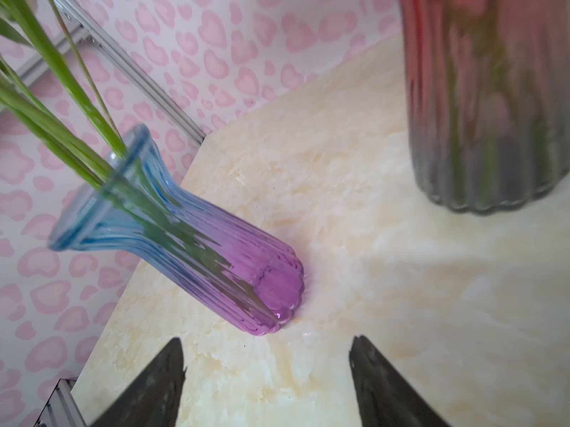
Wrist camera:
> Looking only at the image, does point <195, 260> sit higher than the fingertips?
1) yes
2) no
1)
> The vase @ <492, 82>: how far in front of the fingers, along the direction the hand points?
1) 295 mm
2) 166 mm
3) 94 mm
3)
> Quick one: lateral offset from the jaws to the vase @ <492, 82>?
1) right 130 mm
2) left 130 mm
1)
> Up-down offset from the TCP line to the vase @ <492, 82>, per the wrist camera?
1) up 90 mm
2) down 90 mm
1)
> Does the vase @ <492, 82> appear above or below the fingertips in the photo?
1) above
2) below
1)
